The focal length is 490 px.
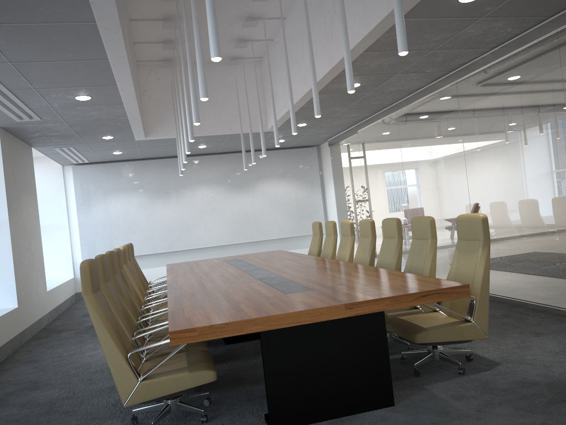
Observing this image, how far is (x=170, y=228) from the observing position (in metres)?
13.1

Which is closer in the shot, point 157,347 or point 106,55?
point 157,347

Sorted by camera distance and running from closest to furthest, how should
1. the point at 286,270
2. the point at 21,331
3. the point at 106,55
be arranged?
the point at 106,55 < the point at 286,270 < the point at 21,331

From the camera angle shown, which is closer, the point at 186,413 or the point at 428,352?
the point at 186,413

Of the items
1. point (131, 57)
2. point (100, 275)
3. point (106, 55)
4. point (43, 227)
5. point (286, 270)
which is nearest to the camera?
point (100, 275)

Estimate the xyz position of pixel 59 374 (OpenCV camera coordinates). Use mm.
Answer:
(-2664, 1927, 5841)

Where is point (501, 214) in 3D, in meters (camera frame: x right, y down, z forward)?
(3.06, 0.03, 6.86)

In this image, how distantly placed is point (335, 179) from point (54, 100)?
7919 millimetres

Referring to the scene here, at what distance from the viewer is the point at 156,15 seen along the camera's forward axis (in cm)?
786

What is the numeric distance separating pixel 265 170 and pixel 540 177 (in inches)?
336

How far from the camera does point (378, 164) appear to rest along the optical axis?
34.5ft

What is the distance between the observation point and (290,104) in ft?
20.9

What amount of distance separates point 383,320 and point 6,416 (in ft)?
11.9

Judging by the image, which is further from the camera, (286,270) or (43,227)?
(43,227)

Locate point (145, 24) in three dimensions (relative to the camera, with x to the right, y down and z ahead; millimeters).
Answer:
(-2283, -3118, 8146)

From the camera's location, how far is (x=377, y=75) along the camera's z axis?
7.29m

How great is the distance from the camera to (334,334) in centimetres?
376

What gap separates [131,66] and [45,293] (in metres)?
5.43

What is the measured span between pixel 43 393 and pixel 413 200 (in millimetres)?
6760

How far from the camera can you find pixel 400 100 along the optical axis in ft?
30.1

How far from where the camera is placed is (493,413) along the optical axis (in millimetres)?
3545

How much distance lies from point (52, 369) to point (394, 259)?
446 centimetres

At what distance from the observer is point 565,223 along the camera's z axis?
5.79m
